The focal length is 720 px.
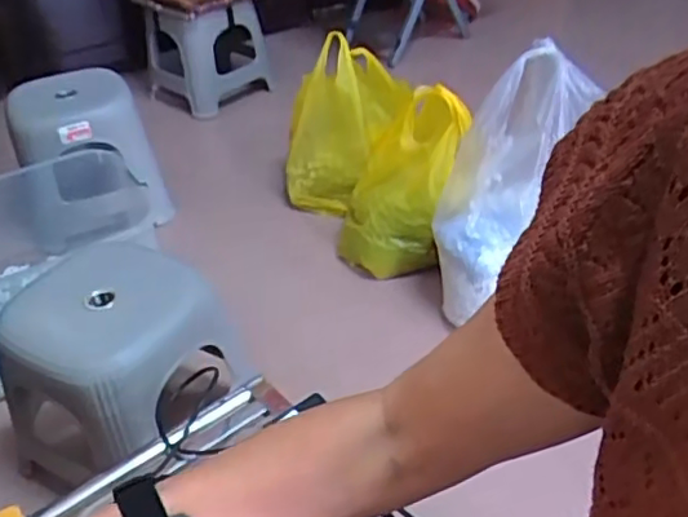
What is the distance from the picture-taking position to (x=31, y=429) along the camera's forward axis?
1133 mm

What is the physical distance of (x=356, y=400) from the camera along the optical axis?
0.406 meters

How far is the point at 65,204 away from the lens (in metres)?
1.618

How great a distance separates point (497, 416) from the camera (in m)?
0.344

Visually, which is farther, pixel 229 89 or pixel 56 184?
pixel 229 89

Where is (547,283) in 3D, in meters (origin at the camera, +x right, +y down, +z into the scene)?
(0.075, 0.009, 0.266)

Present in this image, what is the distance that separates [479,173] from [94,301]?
0.666 meters

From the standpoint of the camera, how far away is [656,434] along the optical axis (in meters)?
0.241

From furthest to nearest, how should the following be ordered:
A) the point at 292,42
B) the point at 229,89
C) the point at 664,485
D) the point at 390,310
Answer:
the point at 292,42, the point at 229,89, the point at 390,310, the point at 664,485

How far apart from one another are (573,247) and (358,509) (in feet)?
0.707

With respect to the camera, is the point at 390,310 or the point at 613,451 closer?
the point at 613,451

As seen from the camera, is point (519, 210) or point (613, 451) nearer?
point (613, 451)

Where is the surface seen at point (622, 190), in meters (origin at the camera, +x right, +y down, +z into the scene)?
(0.092, -0.022, 0.239)

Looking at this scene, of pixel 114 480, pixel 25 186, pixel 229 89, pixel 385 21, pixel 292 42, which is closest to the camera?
pixel 114 480

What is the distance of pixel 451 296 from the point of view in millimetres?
1320

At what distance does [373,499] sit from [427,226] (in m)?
1.087

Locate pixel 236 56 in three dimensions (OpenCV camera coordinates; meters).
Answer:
(-0.336, -0.634, 2.269)

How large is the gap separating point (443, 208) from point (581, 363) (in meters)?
1.058

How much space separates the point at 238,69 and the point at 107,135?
2.610ft

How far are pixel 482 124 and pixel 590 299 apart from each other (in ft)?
3.314

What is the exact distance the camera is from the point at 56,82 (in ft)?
5.600

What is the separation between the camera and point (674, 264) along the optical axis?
0.749 feet

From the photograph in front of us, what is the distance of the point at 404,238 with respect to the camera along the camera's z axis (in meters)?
1.471
